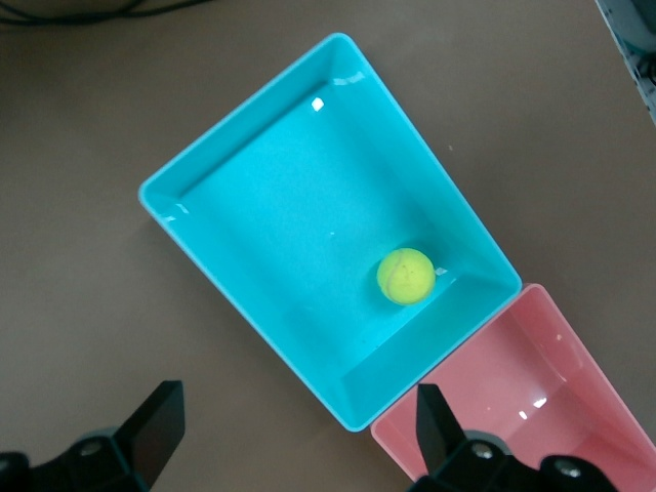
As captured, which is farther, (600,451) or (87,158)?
(600,451)

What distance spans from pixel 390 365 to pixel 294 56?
1.219ft

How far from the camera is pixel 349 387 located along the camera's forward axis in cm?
46.9

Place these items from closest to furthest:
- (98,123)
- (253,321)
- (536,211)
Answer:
(253,321)
(98,123)
(536,211)

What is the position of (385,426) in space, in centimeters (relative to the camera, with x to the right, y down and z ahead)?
(6.8, 22.0, 48.4)

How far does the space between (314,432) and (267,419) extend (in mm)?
63

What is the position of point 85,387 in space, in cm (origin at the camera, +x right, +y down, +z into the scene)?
(-28.1, 16.1, 45.1)

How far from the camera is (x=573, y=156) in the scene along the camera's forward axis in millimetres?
525

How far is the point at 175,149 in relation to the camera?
442 millimetres

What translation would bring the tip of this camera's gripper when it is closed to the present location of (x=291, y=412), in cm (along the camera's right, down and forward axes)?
(-3.8, 14.7, 33.1)

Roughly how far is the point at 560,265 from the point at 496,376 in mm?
174

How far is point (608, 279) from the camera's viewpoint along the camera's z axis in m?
0.552

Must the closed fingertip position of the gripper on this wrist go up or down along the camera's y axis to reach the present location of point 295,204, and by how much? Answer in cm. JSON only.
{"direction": "up", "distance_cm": 11.1}

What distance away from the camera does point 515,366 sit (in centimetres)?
54.3

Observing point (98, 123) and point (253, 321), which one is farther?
point (98, 123)

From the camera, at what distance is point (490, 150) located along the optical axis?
0.503m

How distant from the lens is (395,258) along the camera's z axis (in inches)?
17.78

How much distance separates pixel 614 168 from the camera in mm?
537

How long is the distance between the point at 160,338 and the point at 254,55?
342mm

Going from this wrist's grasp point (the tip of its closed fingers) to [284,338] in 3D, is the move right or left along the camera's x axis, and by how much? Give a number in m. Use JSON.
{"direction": "left", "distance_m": 0.040}

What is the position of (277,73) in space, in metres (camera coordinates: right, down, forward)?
(-0.061, -0.200, 0.452)

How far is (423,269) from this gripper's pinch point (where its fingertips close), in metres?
0.307

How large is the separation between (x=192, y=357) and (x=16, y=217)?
0.242 m

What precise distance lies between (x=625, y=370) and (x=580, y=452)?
0.445ft

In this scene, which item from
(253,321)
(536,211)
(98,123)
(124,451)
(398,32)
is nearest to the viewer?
(124,451)

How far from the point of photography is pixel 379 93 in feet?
1.269
